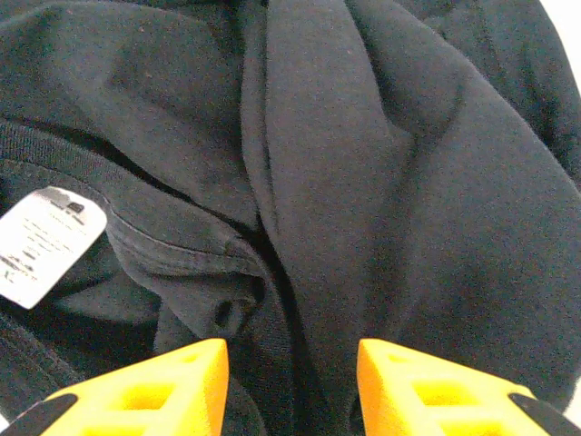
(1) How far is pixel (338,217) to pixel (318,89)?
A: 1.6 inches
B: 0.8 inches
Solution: A
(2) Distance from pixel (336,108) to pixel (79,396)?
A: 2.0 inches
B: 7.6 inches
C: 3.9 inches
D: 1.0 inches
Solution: C
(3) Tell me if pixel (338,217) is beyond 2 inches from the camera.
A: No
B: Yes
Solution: B
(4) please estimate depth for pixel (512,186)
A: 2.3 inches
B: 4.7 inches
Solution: B
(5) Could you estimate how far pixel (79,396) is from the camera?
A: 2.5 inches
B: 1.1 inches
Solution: A
